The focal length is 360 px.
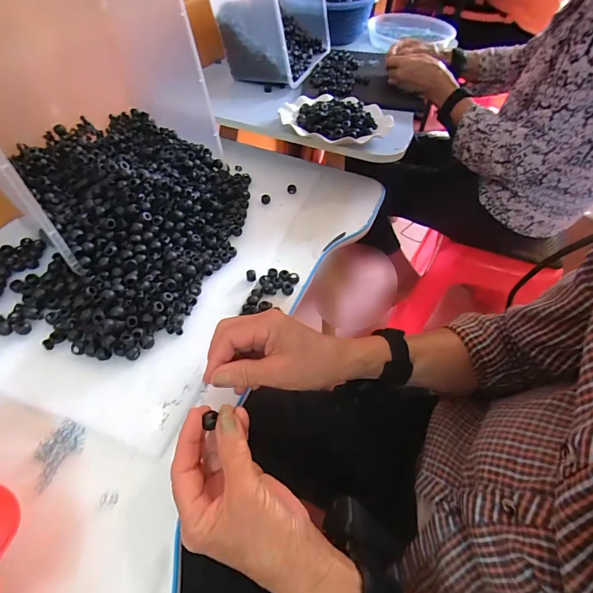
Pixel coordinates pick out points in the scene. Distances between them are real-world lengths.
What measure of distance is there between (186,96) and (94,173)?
0.223m

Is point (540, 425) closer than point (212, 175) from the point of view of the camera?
Yes

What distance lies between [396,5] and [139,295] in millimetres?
1795

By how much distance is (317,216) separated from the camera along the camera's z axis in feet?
1.915

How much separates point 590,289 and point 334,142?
1.317ft

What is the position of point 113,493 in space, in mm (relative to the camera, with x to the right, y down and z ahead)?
(-158, 170, 313)

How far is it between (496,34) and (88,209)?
1940mm

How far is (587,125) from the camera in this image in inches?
21.96

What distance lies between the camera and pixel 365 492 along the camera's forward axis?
1.409ft

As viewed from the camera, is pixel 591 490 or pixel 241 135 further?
pixel 241 135

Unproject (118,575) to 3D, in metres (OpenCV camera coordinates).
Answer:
(-0.136, 0.214, 0.278)

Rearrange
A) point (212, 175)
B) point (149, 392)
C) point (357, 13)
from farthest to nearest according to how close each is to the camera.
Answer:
1. point (357, 13)
2. point (212, 175)
3. point (149, 392)

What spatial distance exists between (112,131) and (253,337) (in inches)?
18.21

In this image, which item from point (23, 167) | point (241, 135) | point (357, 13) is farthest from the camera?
point (357, 13)

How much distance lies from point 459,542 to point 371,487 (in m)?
0.123

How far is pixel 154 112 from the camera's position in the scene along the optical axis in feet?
2.083

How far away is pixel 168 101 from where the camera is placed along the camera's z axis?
0.617 metres

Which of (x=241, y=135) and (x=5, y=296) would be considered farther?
(x=241, y=135)

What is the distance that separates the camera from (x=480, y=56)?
2.588 feet

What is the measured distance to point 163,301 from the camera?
16.41 inches

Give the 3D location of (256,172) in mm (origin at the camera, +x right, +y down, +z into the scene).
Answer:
(-69, -216, 632)

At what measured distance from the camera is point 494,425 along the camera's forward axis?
1.114 feet

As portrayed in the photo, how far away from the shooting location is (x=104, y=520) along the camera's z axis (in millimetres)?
299
